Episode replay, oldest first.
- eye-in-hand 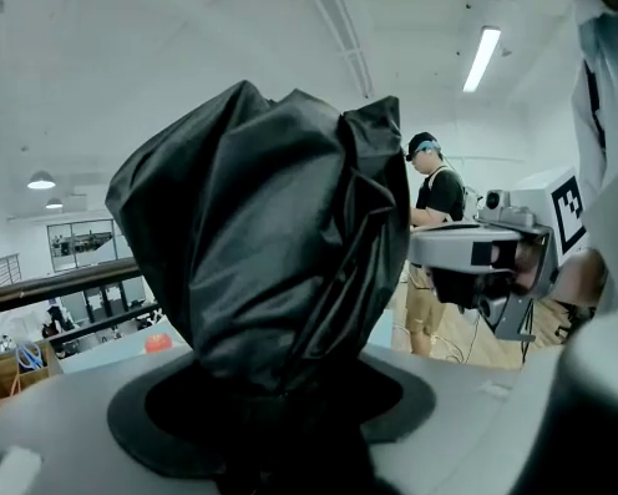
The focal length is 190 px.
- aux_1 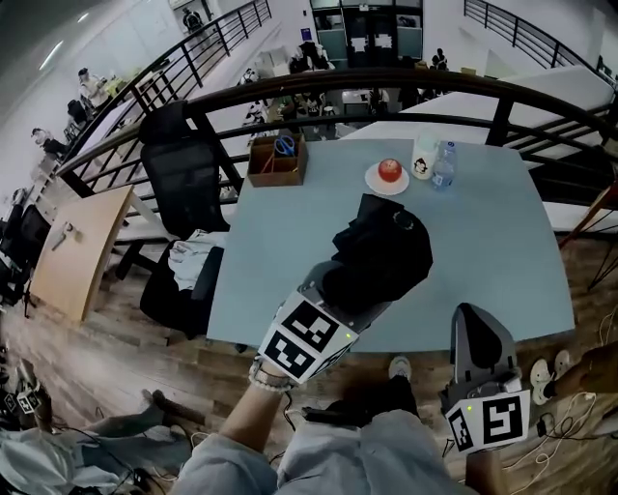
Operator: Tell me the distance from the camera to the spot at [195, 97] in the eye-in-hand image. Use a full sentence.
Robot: The spot at [195, 97] in the eye-in-hand image has a depth from the camera of 2.63 metres.
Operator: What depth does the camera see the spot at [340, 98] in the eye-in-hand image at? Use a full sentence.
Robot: The scene depth at the spot at [340, 98] in the eye-in-hand image is 3.57 metres.
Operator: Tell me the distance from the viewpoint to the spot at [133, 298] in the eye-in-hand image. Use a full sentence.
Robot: From where the picture was taken, the spot at [133, 298] in the eye-in-hand image is about 5.83 metres away.
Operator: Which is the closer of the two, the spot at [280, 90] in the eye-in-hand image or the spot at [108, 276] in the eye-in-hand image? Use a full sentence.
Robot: For the spot at [280, 90] in the eye-in-hand image versus the spot at [108, 276] in the eye-in-hand image, closer to the camera is the spot at [108, 276] in the eye-in-hand image.
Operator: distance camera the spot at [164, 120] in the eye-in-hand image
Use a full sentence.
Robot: Seen from the camera, the spot at [164, 120] in the eye-in-hand image lies at a depth of 2.87 metres.
